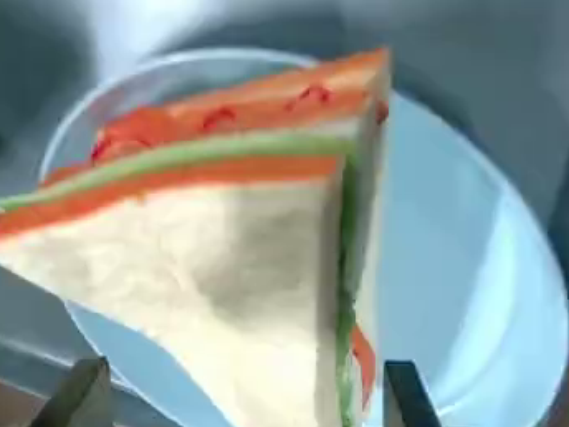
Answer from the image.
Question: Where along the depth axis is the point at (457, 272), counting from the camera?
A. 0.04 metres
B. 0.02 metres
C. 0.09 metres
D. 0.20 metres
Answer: D

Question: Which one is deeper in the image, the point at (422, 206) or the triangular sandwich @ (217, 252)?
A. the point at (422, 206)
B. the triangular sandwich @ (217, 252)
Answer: A

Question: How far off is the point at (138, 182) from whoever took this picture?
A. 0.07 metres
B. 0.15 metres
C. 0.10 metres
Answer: B

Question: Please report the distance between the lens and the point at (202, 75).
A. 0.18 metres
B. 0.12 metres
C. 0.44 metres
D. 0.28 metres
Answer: A

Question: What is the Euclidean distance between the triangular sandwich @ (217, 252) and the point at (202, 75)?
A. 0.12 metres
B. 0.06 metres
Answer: B

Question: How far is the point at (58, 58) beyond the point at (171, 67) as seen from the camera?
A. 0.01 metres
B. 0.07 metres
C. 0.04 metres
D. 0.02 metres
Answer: C

